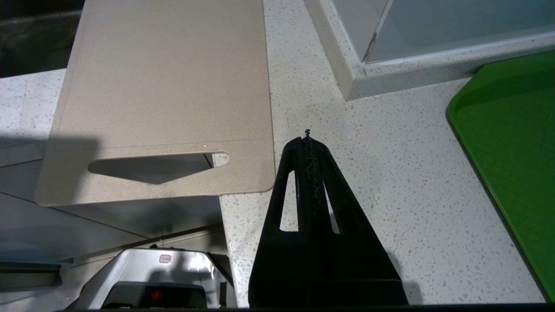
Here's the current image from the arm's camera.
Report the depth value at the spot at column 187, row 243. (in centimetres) 105.5
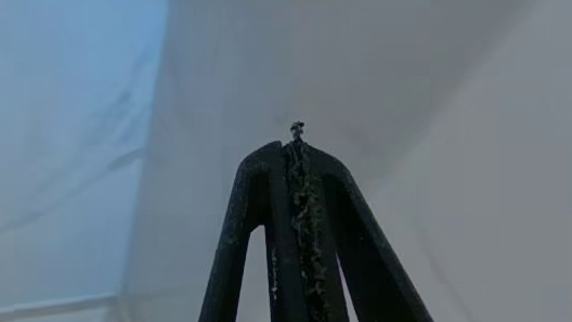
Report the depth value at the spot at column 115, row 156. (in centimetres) 49.4
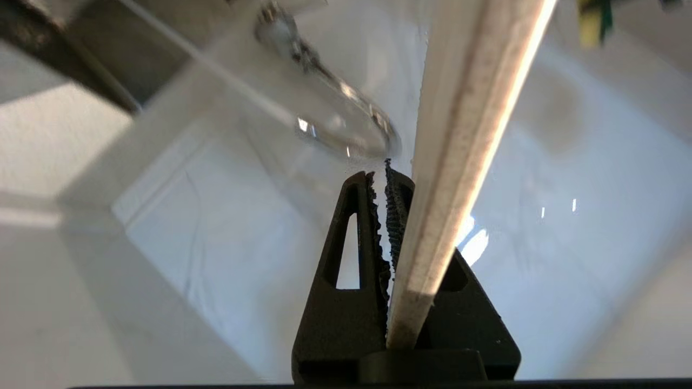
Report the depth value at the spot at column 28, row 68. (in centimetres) 35.1
